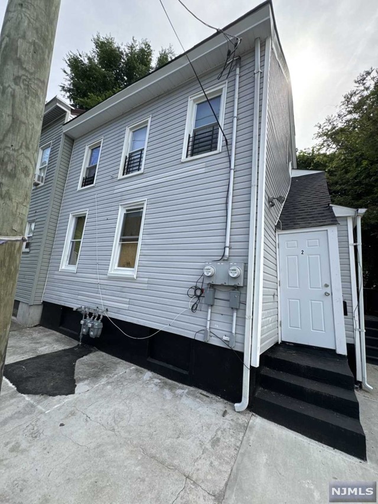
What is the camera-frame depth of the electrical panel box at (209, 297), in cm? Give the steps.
Edges: (210, 287), (208, 305)
True size across the view ~ 30.9 cm
Apparent size = sqrt((210 - 208)**2 + (305 - 287)**2) = 18 px
Focal length ~ 200 px
Depth = focal length * true size / apparent size = 200 * 30.9 / 18 = 343.3 cm
